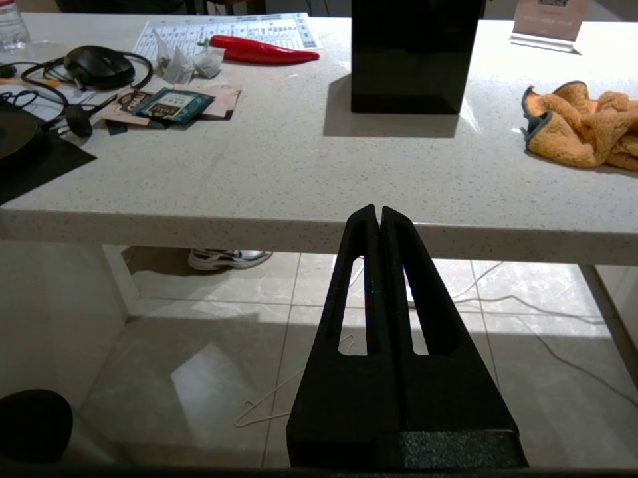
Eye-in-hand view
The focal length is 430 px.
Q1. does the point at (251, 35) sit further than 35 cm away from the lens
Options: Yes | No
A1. Yes

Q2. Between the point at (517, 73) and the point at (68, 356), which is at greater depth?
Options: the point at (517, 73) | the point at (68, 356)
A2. the point at (68, 356)

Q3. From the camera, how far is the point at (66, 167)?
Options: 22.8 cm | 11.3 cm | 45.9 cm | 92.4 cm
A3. 45.9 cm

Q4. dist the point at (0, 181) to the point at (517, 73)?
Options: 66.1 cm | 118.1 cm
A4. 66.1 cm

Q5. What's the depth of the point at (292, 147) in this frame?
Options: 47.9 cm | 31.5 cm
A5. 47.9 cm

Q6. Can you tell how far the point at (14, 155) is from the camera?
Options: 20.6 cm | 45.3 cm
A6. 45.3 cm

